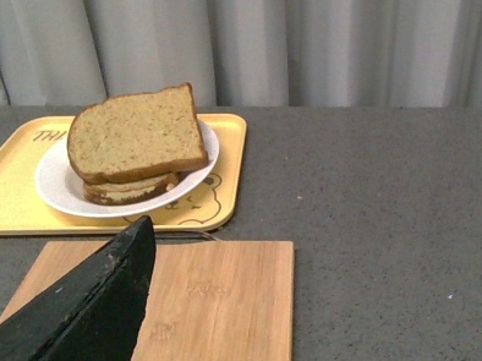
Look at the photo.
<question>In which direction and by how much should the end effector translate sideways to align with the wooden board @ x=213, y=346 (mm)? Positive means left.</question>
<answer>78</answer>
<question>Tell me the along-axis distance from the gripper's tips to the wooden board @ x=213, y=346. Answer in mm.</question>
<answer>156</answer>
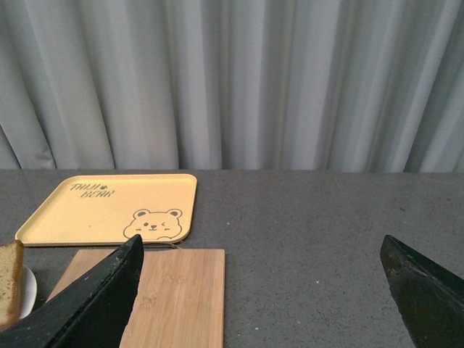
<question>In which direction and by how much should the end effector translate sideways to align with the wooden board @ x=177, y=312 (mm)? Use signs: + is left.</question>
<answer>79</answer>
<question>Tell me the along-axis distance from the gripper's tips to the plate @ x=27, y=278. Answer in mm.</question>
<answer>202</answer>
